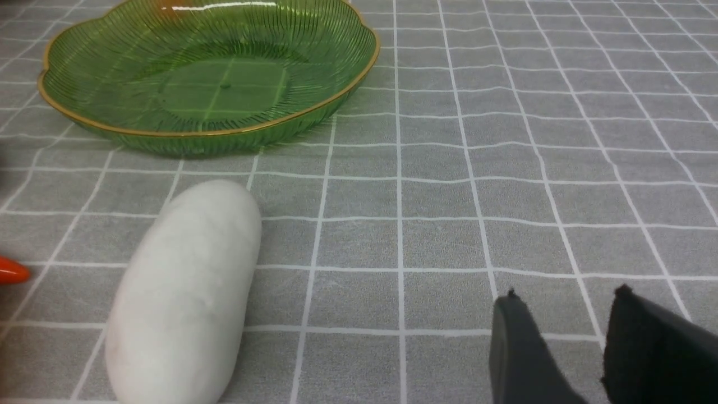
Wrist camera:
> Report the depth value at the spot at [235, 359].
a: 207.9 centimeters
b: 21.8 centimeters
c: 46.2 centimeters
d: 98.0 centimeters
b
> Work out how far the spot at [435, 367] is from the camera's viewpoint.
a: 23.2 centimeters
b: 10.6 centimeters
a
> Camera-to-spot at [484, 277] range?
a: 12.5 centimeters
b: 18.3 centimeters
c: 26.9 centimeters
c
